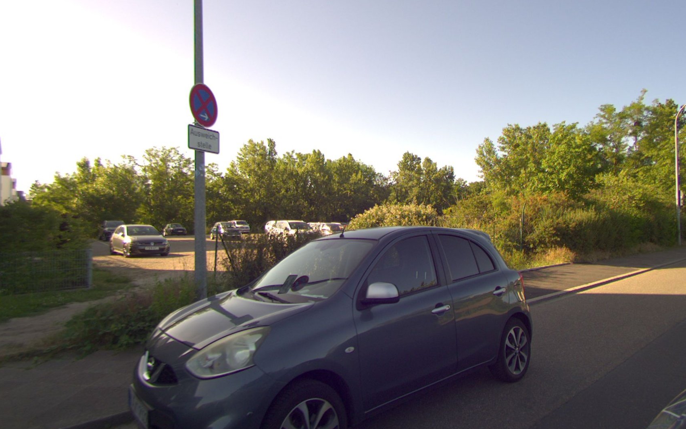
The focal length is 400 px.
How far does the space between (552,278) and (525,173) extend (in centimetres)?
2454

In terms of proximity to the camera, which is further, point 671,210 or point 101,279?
point 671,210

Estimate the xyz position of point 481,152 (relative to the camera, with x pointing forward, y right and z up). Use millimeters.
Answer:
(35522, 12439, 5371)

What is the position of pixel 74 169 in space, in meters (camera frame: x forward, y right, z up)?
(46.09, -30.36, 4.90)

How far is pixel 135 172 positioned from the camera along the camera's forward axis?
68.9 metres

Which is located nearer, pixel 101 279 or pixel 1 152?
pixel 101 279

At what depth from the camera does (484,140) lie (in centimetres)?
3628

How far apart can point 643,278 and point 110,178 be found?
44.9m

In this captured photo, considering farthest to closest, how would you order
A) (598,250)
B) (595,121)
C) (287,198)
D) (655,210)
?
(287,198) → (595,121) → (655,210) → (598,250)

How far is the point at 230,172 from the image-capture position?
79408 mm

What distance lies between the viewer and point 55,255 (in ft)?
29.7

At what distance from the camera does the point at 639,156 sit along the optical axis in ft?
115

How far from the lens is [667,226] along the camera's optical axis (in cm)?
2160

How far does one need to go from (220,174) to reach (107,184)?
32351 mm

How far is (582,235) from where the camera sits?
47.9ft

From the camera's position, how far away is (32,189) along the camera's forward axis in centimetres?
4172

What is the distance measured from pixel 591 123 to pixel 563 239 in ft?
108

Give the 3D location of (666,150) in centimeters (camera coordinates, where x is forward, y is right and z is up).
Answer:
(3062, 2531, 482)

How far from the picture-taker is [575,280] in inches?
396

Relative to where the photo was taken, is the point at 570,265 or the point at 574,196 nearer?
the point at 570,265

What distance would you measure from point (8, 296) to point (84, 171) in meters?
44.7

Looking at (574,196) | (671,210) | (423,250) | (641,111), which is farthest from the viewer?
(641,111)

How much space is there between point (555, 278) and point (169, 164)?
2766 inches
